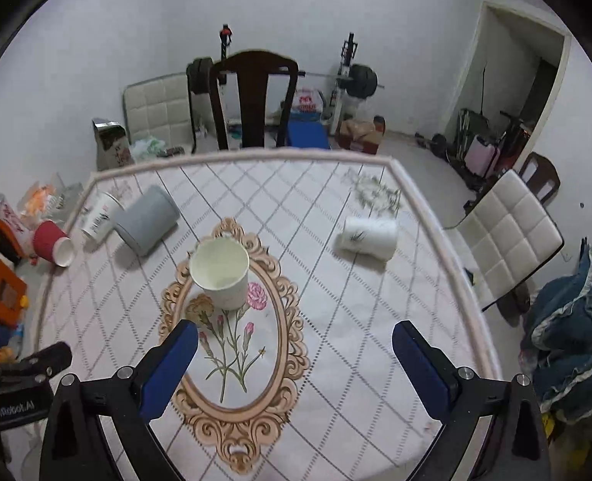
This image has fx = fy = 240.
What depth does the camera see the point at 313,140 at? [cm] Format: JSON
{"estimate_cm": 165.5}
From where this photo was taken, how far away is the point at 356,178? [cm] Format: JSON
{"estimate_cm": 55.4}
What's the camera depth reading for the point at 196,222? [cm] Format: JSON
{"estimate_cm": 41.7}
